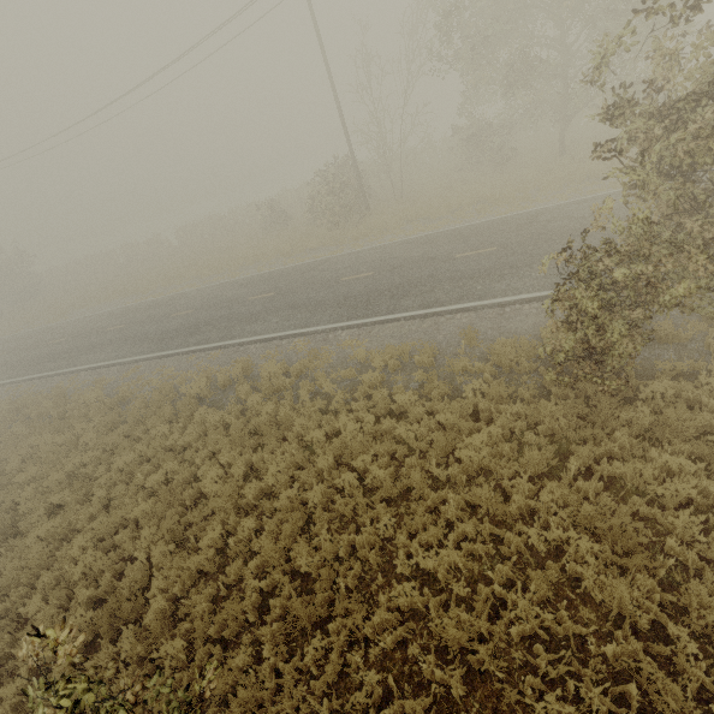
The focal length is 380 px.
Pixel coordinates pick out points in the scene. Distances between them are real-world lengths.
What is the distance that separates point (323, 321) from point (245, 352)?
3.32 meters

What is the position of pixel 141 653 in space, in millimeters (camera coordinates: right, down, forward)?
(-3800, 5204, 6788)

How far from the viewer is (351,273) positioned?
17152 millimetres

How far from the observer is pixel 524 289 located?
11956 mm

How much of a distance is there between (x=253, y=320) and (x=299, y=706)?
1332 centimetres

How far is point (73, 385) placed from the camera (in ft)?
58.5

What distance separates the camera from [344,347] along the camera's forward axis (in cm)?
1285

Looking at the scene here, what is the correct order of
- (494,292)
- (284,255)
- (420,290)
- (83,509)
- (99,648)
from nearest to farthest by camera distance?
(99,648), (83,509), (494,292), (420,290), (284,255)

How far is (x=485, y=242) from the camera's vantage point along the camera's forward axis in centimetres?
1534

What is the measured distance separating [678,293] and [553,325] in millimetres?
2014

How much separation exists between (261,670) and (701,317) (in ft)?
37.8

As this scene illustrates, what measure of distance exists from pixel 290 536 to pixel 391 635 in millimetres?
2623

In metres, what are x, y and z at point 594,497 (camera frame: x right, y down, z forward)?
(4.02, 2.36, 6.60)

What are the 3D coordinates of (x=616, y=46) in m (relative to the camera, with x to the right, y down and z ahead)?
(4.23, -5.09, 6.28)

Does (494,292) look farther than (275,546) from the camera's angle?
Yes

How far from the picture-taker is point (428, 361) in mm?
10623

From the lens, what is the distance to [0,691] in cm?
692

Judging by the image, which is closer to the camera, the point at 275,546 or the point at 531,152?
the point at 275,546

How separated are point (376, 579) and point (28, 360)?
2554cm

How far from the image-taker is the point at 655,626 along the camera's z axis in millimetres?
5231

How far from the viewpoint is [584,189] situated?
674 inches

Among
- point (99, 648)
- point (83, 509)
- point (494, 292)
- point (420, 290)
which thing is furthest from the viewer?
point (420, 290)

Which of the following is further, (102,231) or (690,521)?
(102,231)
